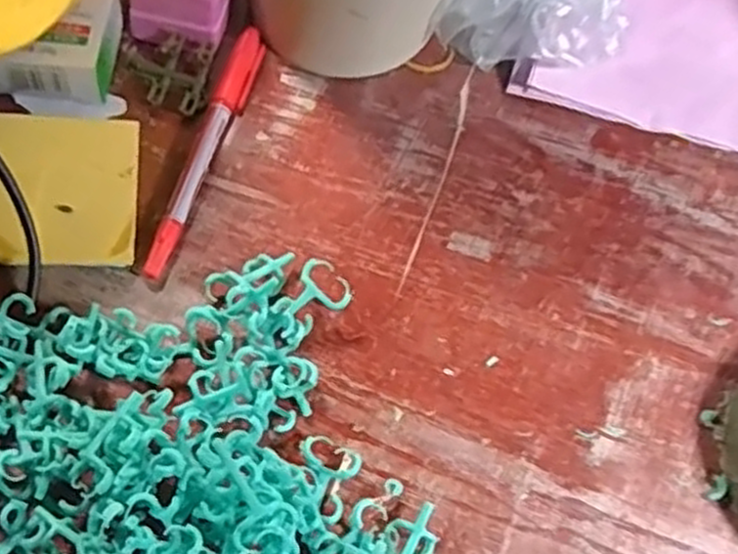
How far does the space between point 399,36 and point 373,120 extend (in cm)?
3.9

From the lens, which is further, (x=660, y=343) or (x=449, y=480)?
(x=660, y=343)

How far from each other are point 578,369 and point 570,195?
8.6cm

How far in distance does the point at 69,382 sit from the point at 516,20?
27.1cm

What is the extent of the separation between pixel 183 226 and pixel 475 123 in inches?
6.03

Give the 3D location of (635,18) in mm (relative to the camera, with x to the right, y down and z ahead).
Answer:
(125, -124, 425)

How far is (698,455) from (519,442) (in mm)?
74

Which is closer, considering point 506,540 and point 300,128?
point 506,540

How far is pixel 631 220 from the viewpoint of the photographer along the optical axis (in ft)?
1.28

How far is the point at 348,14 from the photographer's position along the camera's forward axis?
13.79 inches

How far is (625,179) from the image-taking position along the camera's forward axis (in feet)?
1.30

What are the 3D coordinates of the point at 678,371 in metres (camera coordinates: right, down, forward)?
(0.128, 0.043, 0.358)

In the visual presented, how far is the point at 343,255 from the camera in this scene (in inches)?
13.79

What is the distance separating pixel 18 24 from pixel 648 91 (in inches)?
11.68

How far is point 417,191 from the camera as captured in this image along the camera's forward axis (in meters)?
0.37

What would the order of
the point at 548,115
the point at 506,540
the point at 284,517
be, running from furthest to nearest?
the point at 548,115 → the point at 506,540 → the point at 284,517

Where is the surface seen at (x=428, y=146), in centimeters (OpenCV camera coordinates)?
(2.5, -6.1, 38.6)

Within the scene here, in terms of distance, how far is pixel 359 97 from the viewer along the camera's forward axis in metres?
0.39

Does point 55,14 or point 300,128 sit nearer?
point 55,14

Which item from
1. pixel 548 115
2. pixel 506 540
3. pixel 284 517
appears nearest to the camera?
pixel 284 517

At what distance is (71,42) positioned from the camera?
340mm

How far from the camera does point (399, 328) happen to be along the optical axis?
1.115ft

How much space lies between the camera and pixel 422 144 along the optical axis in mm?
386
